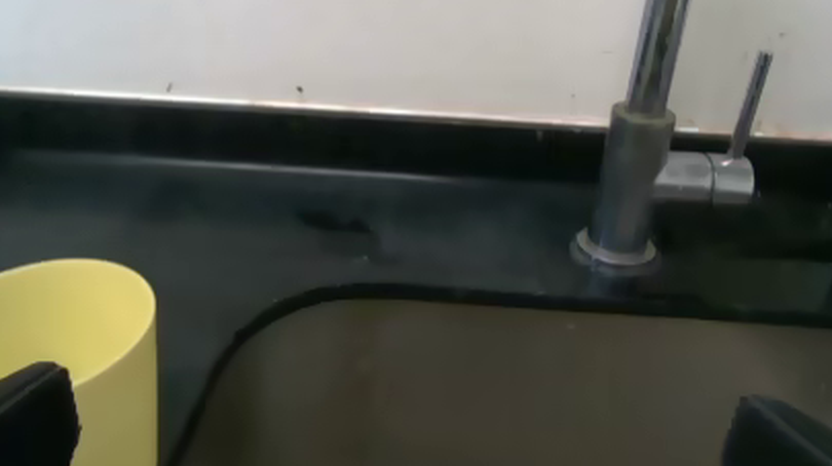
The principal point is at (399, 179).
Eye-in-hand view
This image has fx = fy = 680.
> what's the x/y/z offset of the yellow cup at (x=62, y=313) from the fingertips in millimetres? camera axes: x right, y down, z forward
(-135, 19, 171)
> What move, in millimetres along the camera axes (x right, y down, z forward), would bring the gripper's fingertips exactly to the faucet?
(145, -38, 298)
